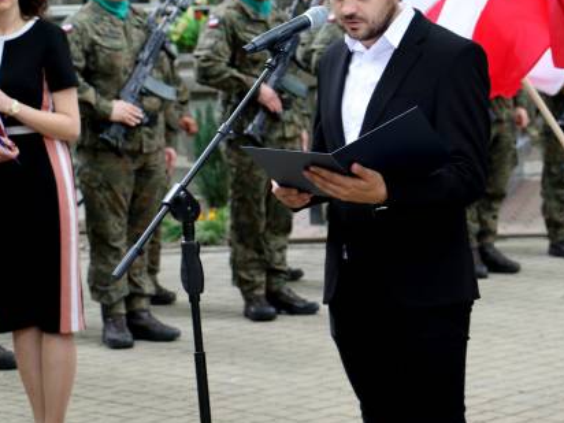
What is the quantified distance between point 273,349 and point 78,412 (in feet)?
6.86

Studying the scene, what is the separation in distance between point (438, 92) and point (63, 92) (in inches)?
118

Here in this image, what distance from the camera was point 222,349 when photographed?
41.4ft

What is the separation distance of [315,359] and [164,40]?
2.14 m

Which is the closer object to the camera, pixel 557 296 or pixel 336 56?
pixel 336 56

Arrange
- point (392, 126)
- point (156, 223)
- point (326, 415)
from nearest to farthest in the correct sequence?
point (392, 126) → point (156, 223) → point (326, 415)

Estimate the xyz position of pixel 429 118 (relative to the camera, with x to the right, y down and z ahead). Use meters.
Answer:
(0.42, -0.26, 6.63)

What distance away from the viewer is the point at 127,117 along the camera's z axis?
1252 centimetres

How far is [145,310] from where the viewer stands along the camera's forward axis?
43.0 ft

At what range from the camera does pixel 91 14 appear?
12.7m

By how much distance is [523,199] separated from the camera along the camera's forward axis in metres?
20.2

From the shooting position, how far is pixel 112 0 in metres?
12.7

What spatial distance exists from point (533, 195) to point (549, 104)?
404 centimetres

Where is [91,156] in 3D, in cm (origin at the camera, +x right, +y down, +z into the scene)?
(-104, -30, 1273)

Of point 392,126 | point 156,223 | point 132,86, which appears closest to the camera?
point 392,126

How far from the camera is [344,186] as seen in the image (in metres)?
6.42

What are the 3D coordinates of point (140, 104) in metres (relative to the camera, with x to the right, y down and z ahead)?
(-0.78, -0.59, 12.87)

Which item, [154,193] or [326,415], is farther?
[154,193]

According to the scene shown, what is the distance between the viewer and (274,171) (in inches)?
264

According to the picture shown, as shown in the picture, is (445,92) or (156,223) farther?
(156,223)

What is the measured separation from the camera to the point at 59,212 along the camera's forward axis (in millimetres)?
9115

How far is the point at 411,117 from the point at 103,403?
5011 millimetres

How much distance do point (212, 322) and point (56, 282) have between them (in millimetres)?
4701
